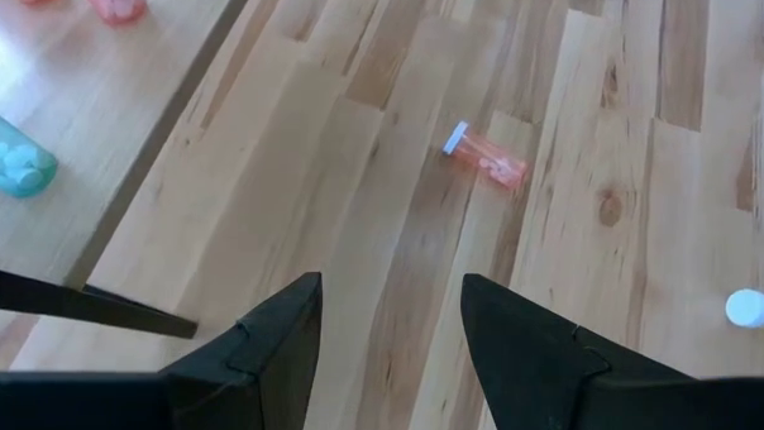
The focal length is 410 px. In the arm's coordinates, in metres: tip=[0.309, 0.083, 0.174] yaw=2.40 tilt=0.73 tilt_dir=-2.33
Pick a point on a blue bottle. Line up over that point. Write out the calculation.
Blue bottle: pixel (0, 157)
Spot straight below the gripper: (373, 348)
Gap right in the image ≈ -0.144 m
Gap up in the image ≈ 0.055 m
Image right, in the arm's axes = (cos(yaw), sin(yaw)) = (cos(2.40), sin(2.40)) = (-0.737, 0.675)
Image up, in the arm's axes = (-sin(yaw), cos(yaw)) = (-0.675, -0.737)
Move = gap right × image right + gap up × image up = -0.144 × (-0.737, 0.675) + 0.055 × (-0.675, -0.737) = (0.069, -0.138) m
Goal = tip + move = (0.309, 0.083) + (0.069, -0.138) = (0.378, -0.055) m
Distance to move = √(0.069² + (-0.138)²) = 0.154 m
Lined up to begin with (within 0.02 m)? 0.154 ≥ 0.02, so no
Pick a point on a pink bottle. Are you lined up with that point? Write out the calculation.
Pink bottle: pixel (467, 144)
Spot straight below the gripper: (373, 348)
Gap right in the image ≈ 0.076 m
Gap up in the image ≈ 0.154 m
Image right, in the arm's axes = (cos(yaw), sin(yaw)) = (cos(2.40), sin(2.40)) = (-0.737, 0.675)
Image up, in the arm's axes = (-sin(yaw), cos(yaw)) = (-0.675, -0.737)
Move = gap right × image right + gap up × image up = 0.076 × (-0.737, 0.675) + 0.154 × (-0.675, -0.737) = (-0.160, -0.062) m
Goal = tip + move = (0.309, 0.083) + (-0.160, -0.062) = (0.149, 0.021) m
Distance to move = √((-0.160)² + (-0.062)²) = 0.172 m
Lined up (within 0.02 m)? 0.172 ≥ 0.02, so no
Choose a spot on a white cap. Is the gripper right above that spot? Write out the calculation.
White cap: pixel (743, 300)
Spot straight below the gripper: (373, 348)
Gap right in the image ≈ 0.262 m
Gap up in the image ≈ 0.031 m
Image right, in the arm's axes = (cos(yaw), sin(yaw)) = (cos(2.40), sin(2.40)) = (-0.737, 0.675)
Image up, in the arm's axes = (-sin(yaw), cos(yaw)) = (-0.675, -0.737)
Move = gap right × image right + gap up × image up = 0.262 × (-0.737, 0.675) + 0.031 × (-0.675, -0.737) = (-0.214, 0.154) m
Goal = tip + move = (0.309, 0.083) + (-0.214, 0.154) = (0.095, 0.237) m
Distance to move = √((-0.214)² + 0.154²) = 0.264 m
Lined up (within 0.02 m)? 0.264 ≥ 0.02, so no
